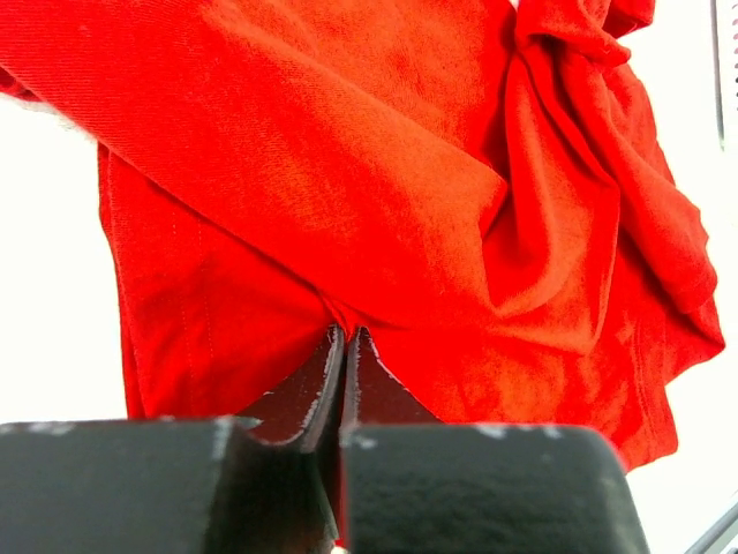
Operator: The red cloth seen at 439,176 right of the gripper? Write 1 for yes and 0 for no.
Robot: 1
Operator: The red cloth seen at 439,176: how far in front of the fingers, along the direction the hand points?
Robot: Counting only the direction the gripper points, the red cloth seen at 439,176 is ahead of the jaw tips by 42mm.
